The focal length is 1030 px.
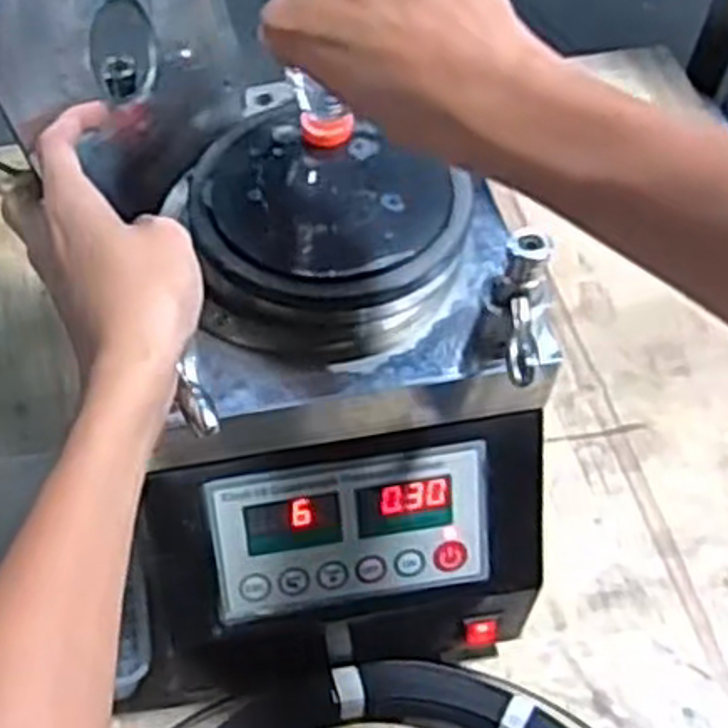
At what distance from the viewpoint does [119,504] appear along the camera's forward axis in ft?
1.247

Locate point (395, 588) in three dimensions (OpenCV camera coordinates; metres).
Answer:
(0.016, 0.128, 0.585)

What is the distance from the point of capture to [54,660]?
329 mm

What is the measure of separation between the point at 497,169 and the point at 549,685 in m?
0.393

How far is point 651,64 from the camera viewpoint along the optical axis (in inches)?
41.26

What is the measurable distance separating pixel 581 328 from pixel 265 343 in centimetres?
38.1

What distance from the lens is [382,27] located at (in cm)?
43.4

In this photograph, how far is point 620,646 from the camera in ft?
2.286

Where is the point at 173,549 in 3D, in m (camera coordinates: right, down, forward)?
(-0.105, 0.102, 0.549)

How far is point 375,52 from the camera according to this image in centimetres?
43.4

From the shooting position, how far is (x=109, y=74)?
56.1 cm

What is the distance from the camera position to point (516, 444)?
573mm

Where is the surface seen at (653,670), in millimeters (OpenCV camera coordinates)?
(183, 200, 689)

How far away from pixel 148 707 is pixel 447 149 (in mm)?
415

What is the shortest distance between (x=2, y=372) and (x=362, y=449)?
0.376 metres

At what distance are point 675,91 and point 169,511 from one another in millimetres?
701

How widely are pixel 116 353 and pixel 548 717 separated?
14.83 inches

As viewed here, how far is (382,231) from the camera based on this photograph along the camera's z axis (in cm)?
54.5
